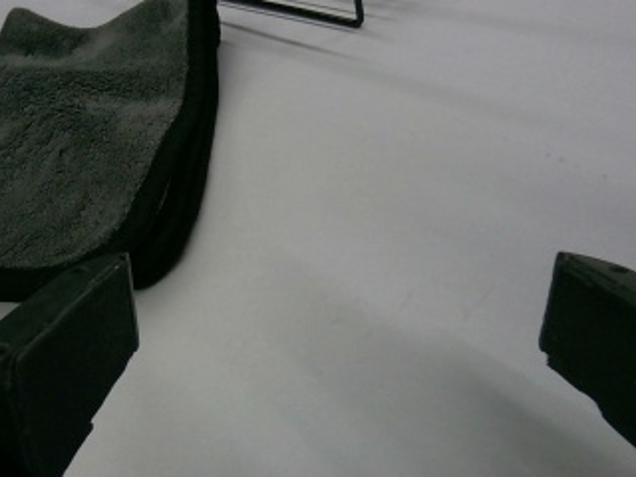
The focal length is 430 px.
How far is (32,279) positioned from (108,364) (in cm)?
11.1

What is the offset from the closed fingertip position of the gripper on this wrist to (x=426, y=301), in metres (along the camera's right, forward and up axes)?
(0.032, 0.031, -0.014)

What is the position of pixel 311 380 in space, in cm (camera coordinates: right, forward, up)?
(-0.2, 13.5, -4.4)

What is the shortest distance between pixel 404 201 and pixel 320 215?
0.109 ft

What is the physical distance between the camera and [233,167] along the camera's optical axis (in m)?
0.202

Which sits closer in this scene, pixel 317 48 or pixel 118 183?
pixel 118 183

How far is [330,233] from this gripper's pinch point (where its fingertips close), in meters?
0.056

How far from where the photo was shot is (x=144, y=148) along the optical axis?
0.195 m

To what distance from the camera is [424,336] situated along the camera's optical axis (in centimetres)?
13.7

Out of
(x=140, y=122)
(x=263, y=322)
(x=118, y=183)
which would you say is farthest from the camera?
(x=140, y=122)

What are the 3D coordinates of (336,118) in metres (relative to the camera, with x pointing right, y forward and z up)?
(0.009, 0.208, 0.058)

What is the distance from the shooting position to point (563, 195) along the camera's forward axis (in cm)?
15.7

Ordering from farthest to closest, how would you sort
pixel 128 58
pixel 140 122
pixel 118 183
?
pixel 128 58 → pixel 140 122 → pixel 118 183

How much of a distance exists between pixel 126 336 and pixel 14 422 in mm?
32

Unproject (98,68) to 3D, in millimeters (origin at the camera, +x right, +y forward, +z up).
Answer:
(-125, 238, 97)

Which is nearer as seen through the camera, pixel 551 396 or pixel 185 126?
pixel 551 396

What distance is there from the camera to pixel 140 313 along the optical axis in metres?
0.164

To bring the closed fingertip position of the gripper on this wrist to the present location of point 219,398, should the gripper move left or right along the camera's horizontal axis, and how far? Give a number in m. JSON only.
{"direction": "left", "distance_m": 0.035}

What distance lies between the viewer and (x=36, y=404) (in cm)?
5.9

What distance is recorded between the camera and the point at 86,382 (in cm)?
7.2

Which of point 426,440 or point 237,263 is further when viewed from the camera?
point 237,263

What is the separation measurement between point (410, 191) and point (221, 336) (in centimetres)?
9.1

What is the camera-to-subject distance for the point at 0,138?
22.1 centimetres

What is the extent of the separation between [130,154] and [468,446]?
0.580ft

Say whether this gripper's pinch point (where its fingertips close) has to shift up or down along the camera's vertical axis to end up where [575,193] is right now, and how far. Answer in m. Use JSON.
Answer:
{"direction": "up", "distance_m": 0.022}

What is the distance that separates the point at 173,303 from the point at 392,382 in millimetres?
86

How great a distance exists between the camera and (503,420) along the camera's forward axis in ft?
0.390
